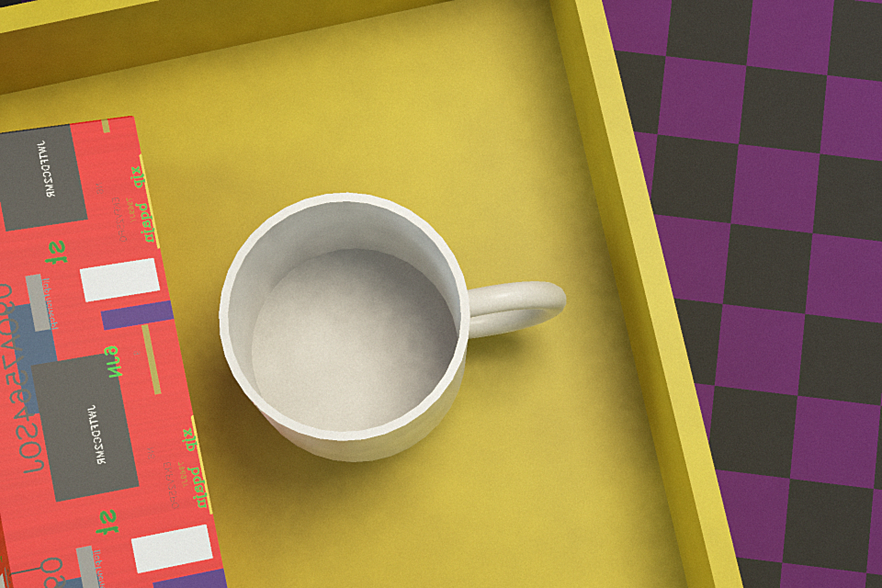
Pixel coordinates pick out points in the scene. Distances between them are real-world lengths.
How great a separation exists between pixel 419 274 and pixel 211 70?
0.385 feet

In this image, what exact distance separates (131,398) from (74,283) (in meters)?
0.045

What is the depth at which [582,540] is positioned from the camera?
0.746m

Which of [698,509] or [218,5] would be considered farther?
[218,5]

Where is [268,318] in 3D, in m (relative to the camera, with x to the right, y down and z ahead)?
(-0.067, 0.009, 0.756)

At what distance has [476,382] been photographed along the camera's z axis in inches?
29.76

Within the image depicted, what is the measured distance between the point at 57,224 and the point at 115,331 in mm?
43

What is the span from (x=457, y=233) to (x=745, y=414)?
5.21 inches

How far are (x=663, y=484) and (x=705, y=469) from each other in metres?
0.072

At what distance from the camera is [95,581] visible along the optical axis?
66.5 cm

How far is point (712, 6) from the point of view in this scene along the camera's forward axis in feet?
2.573

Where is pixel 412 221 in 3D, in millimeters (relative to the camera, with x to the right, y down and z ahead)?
(-10, -25, 673)

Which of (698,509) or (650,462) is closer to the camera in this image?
(698,509)

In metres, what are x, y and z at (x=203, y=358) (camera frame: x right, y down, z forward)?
(-0.092, 0.025, 0.757)

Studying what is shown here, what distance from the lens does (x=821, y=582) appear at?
0.747 m

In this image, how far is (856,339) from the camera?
2.501ft

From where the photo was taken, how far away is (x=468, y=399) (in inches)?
29.72

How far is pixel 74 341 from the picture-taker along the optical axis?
681mm

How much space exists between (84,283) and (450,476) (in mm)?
162

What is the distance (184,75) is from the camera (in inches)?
30.54
